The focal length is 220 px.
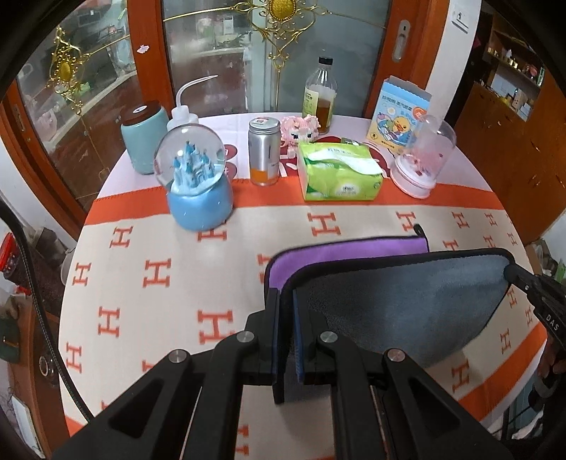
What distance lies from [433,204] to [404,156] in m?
0.13

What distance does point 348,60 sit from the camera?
46.1 cm

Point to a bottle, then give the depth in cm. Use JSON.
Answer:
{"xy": [320, 95], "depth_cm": 40.4}

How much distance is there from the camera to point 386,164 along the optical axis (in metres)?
0.46

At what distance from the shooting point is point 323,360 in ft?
0.22

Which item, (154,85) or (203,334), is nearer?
(203,334)

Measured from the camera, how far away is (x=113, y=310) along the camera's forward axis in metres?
0.24

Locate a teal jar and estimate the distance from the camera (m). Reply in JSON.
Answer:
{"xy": [143, 138], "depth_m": 0.321}

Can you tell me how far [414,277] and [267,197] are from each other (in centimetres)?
27.4

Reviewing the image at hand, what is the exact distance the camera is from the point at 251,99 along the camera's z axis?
56.4 cm

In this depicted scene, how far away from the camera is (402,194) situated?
0.40 metres

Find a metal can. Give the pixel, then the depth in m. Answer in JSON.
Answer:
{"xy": [263, 155], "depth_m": 0.333}

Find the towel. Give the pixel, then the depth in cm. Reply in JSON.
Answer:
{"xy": [399, 297], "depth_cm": 14.7}

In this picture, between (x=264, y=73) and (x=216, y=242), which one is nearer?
(x=216, y=242)

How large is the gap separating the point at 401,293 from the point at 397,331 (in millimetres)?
37

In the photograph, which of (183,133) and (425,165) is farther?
(425,165)

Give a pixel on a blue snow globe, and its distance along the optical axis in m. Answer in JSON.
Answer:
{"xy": [196, 184], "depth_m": 0.269}

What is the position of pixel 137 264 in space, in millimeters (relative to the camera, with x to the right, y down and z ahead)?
(-225, 39, 284)

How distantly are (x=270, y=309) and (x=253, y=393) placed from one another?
18.7 cm

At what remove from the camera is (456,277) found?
0.15 metres

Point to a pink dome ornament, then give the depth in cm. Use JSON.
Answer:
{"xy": [421, 155], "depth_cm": 33.8}

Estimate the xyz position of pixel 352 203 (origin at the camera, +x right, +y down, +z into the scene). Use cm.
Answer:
(12.7, -6.4, 37.2)

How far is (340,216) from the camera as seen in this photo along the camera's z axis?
0.35m
